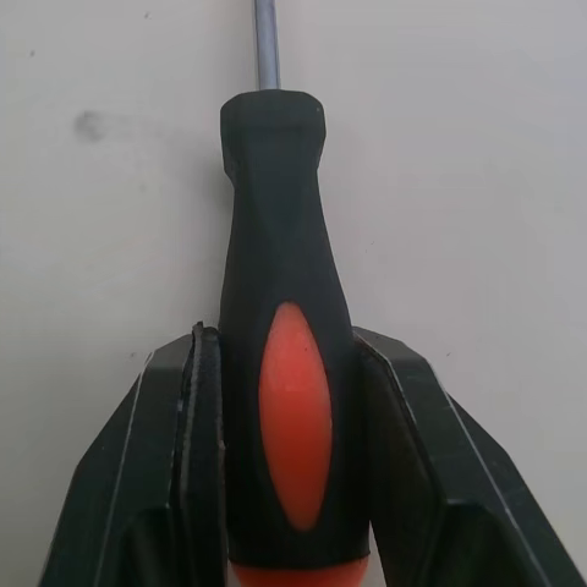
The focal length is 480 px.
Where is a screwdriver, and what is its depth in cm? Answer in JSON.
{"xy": [294, 427], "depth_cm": 7.5}
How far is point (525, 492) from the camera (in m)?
0.06
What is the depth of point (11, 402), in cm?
9.7
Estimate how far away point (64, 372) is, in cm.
9.9
